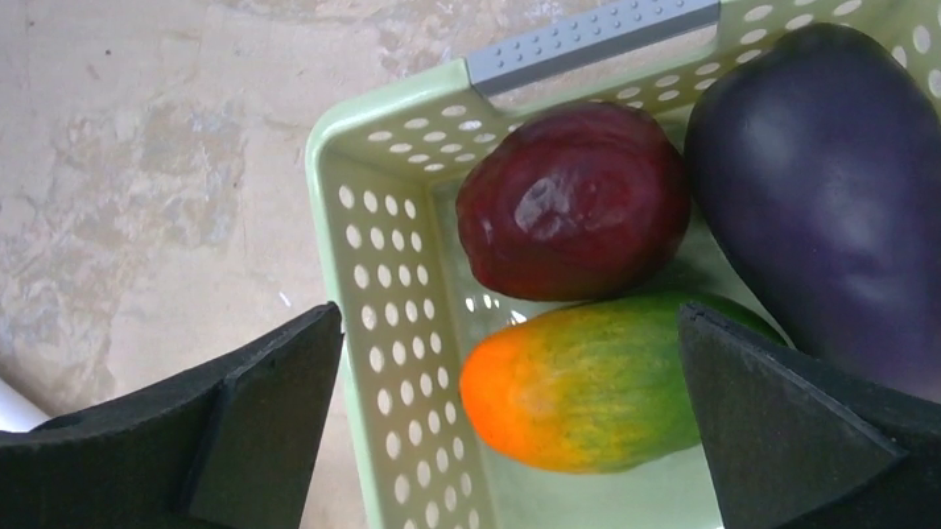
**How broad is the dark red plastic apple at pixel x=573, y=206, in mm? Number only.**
81

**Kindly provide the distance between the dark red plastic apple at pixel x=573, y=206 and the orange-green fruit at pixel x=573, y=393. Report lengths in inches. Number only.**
2.5

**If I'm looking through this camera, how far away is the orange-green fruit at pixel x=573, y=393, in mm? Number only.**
193

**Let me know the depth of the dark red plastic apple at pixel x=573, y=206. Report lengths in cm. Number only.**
18.8

